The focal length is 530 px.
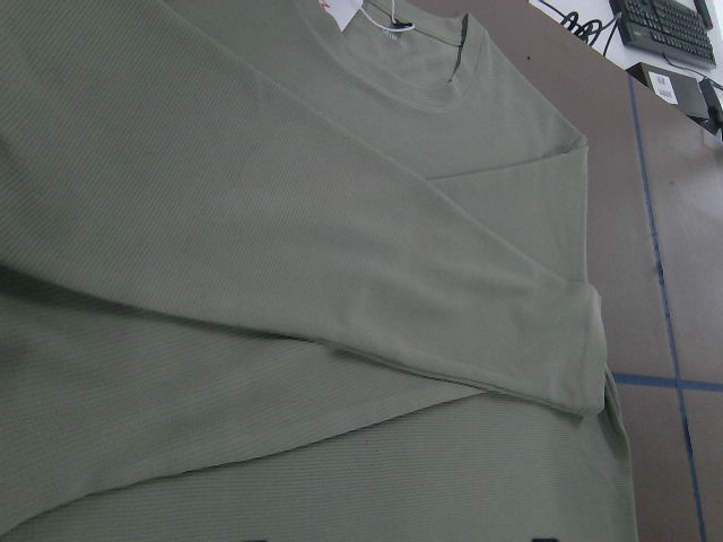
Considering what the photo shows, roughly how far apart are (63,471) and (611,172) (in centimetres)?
58.2

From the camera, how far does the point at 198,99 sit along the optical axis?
0.30 metres

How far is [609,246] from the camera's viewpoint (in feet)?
1.80

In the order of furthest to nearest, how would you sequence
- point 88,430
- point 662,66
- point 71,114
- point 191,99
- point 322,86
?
point 662,66
point 322,86
point 191,99
point 71,114
point 88,430

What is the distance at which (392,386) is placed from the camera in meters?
0.34

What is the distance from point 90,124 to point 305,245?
0.430 ft

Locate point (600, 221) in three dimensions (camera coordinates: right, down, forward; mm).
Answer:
(249, -54, 548)

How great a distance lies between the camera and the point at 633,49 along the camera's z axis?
97.3 cm

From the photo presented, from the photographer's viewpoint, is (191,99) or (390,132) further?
(390,132)

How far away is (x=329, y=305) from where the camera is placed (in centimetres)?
32.2

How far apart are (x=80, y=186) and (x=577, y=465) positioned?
41.2cm

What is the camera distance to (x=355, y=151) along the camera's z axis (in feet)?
1.20

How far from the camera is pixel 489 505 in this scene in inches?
14.34

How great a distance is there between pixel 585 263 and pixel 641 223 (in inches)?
6.26

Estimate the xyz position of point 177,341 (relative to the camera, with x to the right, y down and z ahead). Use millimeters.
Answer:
(-93, 34, 264)

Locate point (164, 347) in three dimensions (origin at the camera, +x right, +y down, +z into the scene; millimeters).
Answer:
(-98, 36, 260)

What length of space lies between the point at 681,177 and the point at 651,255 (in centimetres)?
18.2

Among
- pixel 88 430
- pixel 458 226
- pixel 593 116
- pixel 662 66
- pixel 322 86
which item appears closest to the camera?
pixel 88 430

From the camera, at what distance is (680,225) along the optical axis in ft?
2.19

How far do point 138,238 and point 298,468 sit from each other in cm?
14.9

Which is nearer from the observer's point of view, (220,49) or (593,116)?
(220,49)

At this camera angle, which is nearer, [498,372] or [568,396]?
[498,372]

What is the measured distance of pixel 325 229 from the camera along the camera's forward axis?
33.5 centimetres
